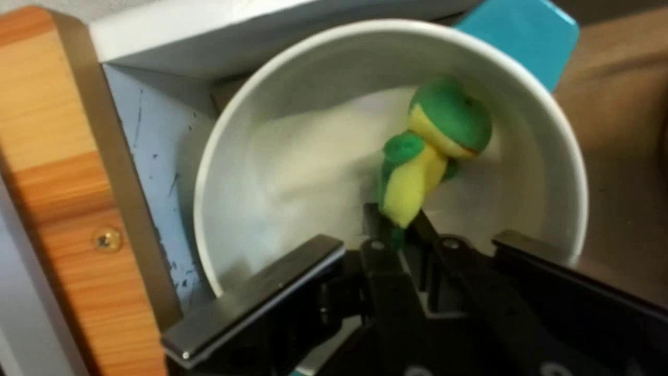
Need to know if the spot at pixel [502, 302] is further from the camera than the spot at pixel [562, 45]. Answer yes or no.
No.
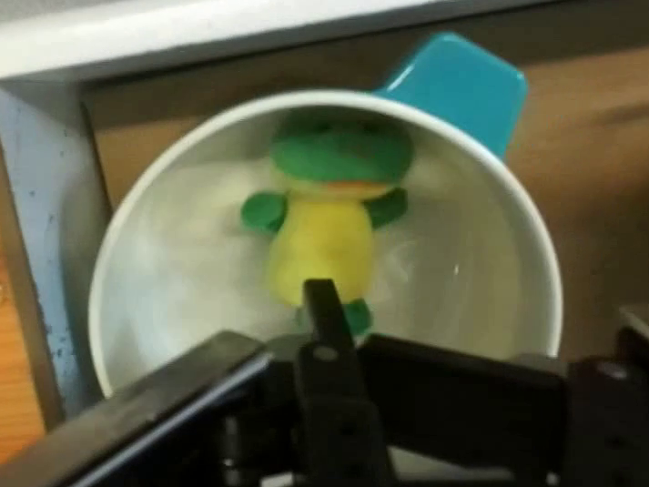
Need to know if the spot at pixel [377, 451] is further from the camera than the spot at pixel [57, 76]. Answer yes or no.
No.
